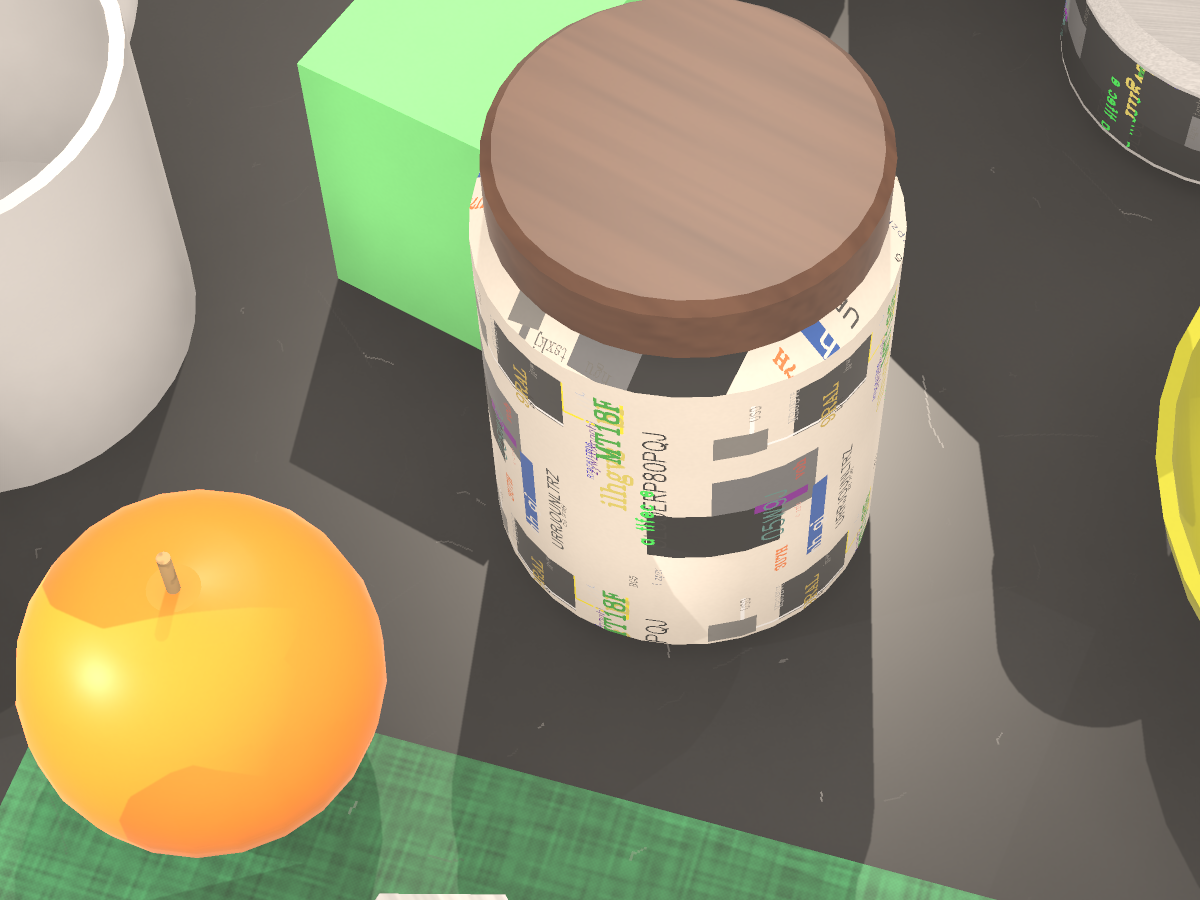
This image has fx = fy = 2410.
What's the range from the camera to the spot at (774, 724)?
Answer: approximately 0.464 m
For the log: distance between the jar located at (686, 313) and the spot at (1187, 17)?
Answer: approximately 0.186 m
The spot at (224, 299) to the spot at (584, 498), how far?
Answer: approximately 0.127 m
